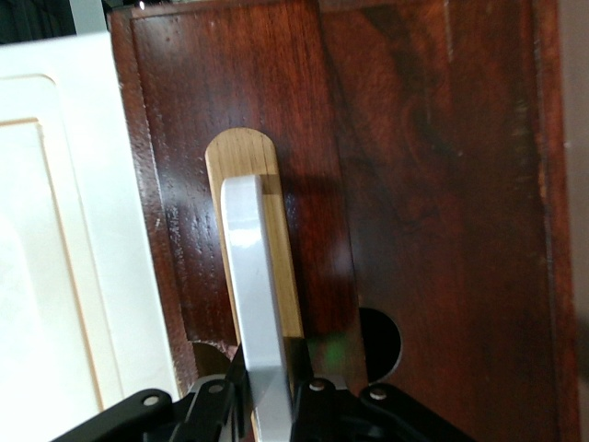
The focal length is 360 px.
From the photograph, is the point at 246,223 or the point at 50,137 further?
the point at 50,137

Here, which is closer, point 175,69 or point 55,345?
point 175,69

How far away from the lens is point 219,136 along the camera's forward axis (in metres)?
0.152

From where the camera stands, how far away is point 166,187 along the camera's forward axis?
0.543ft

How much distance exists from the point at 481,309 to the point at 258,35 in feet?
0.544

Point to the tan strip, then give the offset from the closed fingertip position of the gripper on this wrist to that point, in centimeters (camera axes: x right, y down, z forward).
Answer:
(242, 156), offset (-1.1, -8.2, -1.0)

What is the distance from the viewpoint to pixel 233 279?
5.12 inches

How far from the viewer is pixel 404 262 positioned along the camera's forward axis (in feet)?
0.565

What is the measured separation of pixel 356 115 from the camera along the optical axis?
162 mm

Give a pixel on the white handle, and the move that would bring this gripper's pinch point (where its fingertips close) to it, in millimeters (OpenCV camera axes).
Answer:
(253,276), offset (-4, -34, -33)

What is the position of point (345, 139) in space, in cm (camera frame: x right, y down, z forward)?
(2.2, -4.0, 16.4)

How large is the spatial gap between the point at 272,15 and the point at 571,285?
0.190 meters

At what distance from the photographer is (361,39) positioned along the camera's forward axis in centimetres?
15.7

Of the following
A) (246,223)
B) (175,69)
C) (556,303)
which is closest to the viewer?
(246,223)

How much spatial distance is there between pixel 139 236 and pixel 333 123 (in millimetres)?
106

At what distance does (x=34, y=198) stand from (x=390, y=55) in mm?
177

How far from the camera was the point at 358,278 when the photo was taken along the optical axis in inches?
6.80

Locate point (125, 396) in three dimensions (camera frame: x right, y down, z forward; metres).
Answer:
(-0.088, 0.088, 0.183)

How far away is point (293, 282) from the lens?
0.153m
